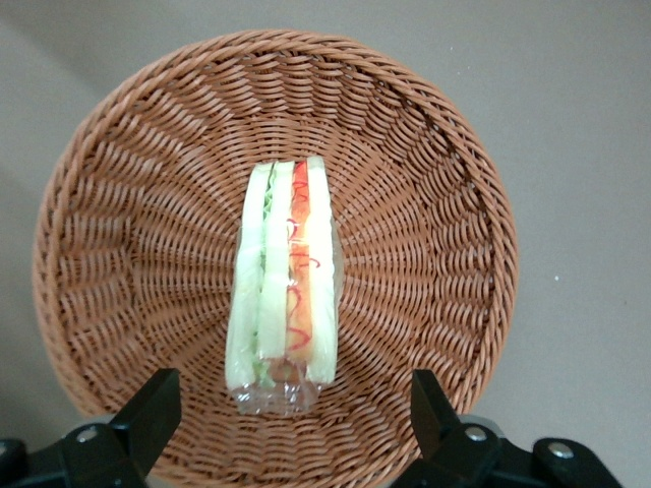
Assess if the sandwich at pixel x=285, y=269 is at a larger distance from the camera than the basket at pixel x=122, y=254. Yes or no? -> no
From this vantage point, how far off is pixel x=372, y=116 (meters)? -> 0.264 meters
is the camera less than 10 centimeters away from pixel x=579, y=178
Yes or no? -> no
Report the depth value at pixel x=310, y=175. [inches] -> 9.3 inches
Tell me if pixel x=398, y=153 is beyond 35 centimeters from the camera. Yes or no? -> no
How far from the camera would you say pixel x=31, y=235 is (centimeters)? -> 27.9 centimeters
